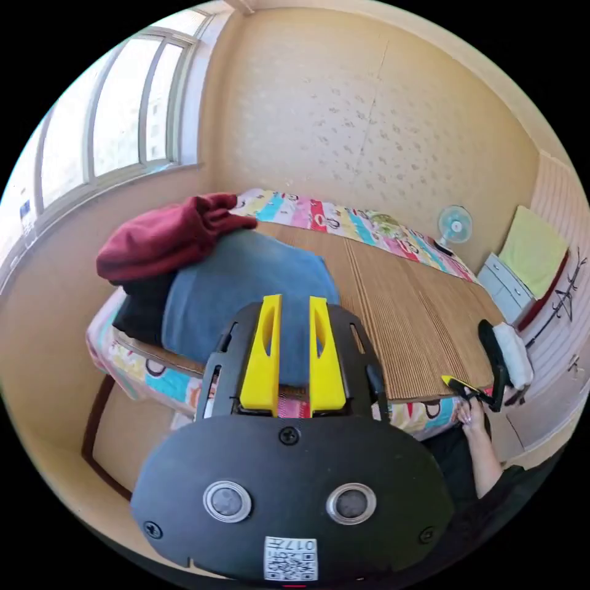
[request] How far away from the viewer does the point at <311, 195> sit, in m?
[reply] 1.65 metres
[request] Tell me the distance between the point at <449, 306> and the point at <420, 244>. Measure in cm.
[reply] 89 centimetres
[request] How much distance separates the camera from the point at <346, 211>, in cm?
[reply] 154 centimetres
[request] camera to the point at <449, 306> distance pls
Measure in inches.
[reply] 29 inches
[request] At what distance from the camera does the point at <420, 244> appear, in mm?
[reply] 1357 millimetres
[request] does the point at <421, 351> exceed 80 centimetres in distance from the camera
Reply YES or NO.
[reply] NO
